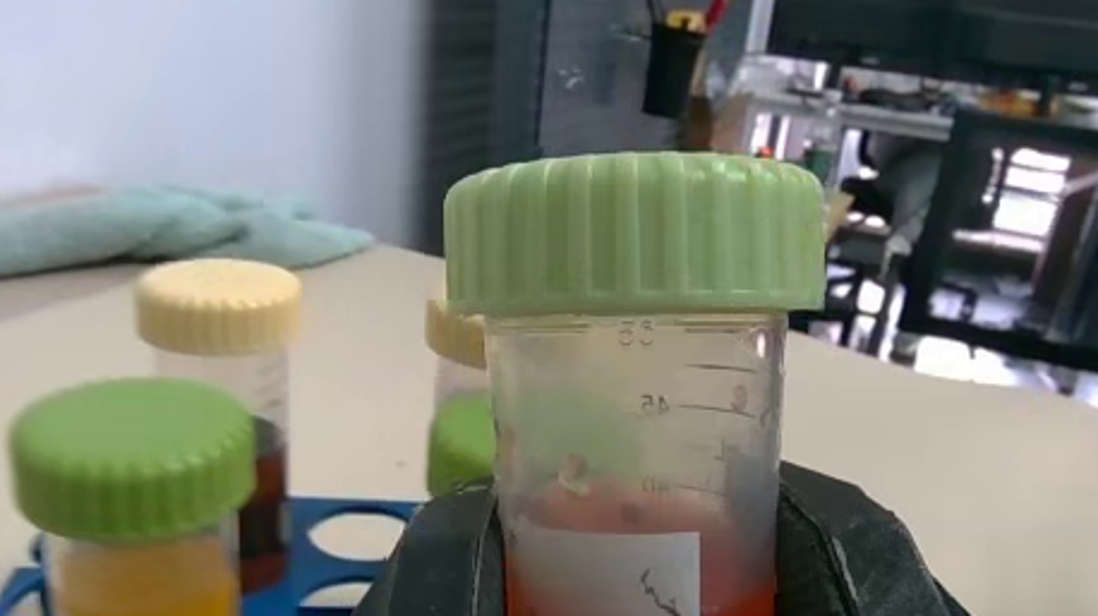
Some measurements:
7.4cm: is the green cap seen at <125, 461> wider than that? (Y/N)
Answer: N
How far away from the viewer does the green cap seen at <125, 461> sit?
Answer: 14.2cm
